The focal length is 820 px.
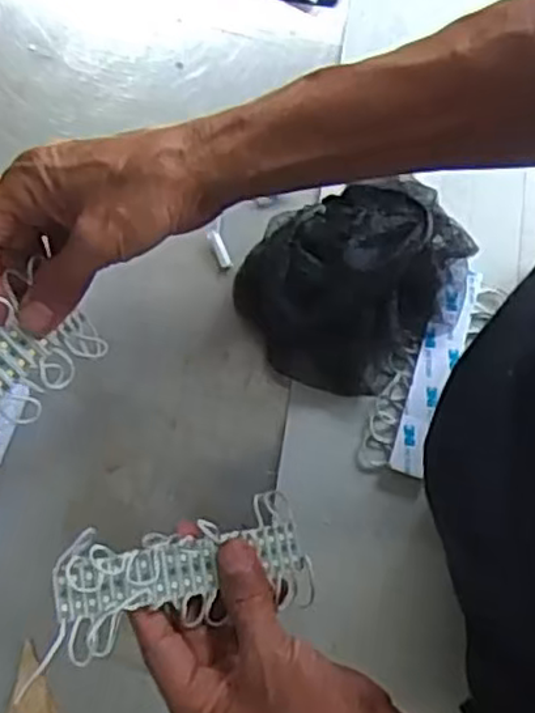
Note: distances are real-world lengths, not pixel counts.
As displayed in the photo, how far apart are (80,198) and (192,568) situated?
196mm

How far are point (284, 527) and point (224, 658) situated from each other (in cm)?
7.5

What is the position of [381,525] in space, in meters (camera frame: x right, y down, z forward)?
(0.069, 0.103, 0.516)

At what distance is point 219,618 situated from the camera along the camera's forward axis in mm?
426

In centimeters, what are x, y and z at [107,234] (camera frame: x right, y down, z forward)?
(-7.3, -5.6, 37.1)

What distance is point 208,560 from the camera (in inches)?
17.10

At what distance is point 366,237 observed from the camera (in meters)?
0.500

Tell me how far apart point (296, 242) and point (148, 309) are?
0.354 feet

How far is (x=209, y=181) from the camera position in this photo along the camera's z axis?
37.6 cm

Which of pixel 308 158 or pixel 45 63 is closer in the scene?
pixel 308 158

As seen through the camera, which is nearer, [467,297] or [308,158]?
[308,158]

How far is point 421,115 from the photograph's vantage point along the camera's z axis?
367 millimetres

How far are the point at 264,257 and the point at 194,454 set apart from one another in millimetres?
132

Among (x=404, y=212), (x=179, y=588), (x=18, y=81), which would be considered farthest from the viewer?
(x=18, y=81)

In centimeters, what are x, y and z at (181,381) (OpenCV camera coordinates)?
(-5.6, 1.6, 53.0)

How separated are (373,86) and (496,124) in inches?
2.25

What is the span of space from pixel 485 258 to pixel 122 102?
0.281m

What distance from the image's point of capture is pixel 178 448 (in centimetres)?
52.1

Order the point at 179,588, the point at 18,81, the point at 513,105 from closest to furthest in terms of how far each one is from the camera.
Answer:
the point at 513,105
the point at 179,588
the point at 18,81

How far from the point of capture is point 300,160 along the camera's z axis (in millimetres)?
378

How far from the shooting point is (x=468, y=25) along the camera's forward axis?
14.22 inches

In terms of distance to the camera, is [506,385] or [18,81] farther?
[18,81]

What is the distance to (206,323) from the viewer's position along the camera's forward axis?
0.543m
